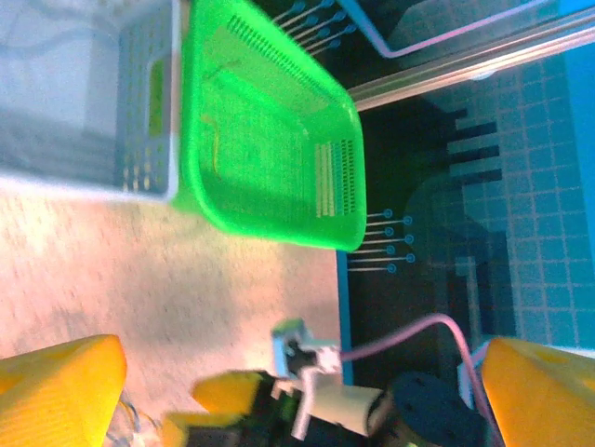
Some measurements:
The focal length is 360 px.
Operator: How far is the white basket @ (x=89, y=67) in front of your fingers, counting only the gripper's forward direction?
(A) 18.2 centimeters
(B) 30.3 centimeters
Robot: (B) 30.3 centimeters
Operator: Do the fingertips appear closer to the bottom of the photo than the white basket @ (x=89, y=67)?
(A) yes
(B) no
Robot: (A) yes
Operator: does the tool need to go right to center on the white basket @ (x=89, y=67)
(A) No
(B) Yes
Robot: (A) No
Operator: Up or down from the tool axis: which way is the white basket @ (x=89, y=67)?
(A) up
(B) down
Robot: (A) up
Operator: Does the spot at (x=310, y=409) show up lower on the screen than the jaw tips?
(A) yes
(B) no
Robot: (A) yes
